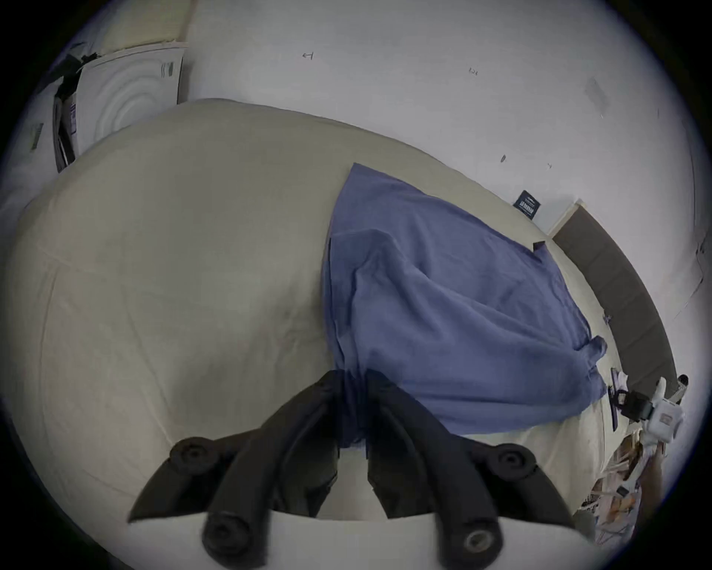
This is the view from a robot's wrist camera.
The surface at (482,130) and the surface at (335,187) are 35.2 in apart.
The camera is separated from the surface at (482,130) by 25.7 in.
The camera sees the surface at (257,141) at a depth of 12.0 in.
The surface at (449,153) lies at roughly 29.9 in from the camera.
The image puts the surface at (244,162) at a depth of 9.5 in.
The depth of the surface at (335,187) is 10.5 in.
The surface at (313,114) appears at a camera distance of 26.7 in.
